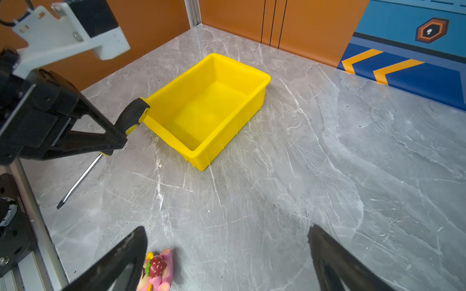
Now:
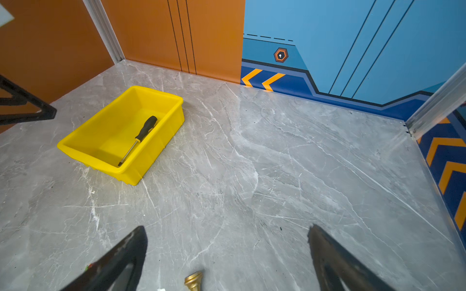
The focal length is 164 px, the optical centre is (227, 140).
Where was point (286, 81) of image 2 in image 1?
[421, 73]
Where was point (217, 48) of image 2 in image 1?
[320, 15]
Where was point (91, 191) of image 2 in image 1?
[158, 164]
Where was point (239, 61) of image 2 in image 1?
[348, 36]
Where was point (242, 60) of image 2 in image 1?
[354, 34]
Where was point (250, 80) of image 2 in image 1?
[354, 64]
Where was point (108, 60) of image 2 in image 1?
[186, 22]
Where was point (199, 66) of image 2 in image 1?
[284, 39]
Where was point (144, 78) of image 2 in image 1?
[220, 46]
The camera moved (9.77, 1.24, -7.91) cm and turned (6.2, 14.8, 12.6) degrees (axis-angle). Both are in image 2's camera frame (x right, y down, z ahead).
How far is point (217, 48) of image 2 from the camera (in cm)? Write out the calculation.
Match in image 1: (320, 15)
Lens distortion: small, but non-square pixels can throw off triangulation
Depth by eye ≈ 60.9 cm
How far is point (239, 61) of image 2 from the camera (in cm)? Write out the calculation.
Match in image 1: (348, 36)
Lens distortion: small, but non-square pixels can throw off triangulation
Depth by eye ≈ 61.1 cm
